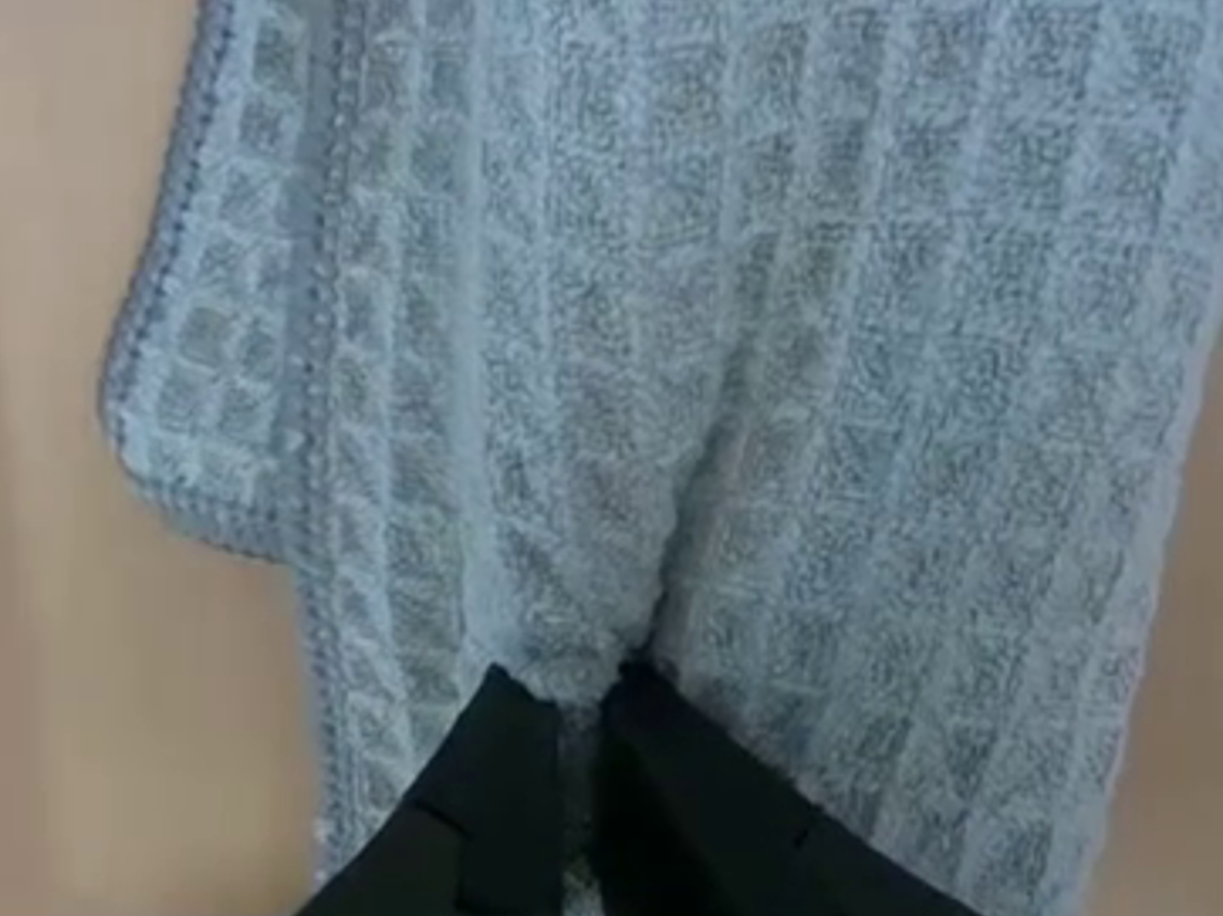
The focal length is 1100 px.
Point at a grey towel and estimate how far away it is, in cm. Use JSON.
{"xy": [758, 359], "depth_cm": 10.0}
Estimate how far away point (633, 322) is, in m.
0.10
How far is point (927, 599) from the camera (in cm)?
10.3
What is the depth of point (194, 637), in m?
0.13
